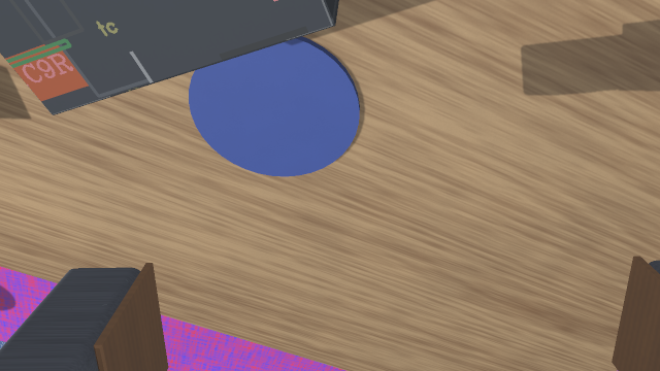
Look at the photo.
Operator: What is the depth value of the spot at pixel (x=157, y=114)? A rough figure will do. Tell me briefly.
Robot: Close to 29cm.
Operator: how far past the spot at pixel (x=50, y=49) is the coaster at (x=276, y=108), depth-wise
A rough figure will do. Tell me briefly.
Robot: Estimated 12cm.
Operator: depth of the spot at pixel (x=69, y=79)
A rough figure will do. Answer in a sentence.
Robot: The depth is 16cm.
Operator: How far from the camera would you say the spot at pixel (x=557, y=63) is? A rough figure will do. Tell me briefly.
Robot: About 25cm from the camera.
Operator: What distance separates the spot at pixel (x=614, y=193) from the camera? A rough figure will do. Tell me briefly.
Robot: About 30cm from the camera.
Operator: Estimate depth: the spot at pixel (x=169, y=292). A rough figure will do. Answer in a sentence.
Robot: I'd estimate 39cm.
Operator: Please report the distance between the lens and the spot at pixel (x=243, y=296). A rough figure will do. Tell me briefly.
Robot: About 39cm.
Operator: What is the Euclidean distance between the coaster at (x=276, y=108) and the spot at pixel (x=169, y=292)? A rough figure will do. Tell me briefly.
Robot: Roughly 19cm in a straight line.
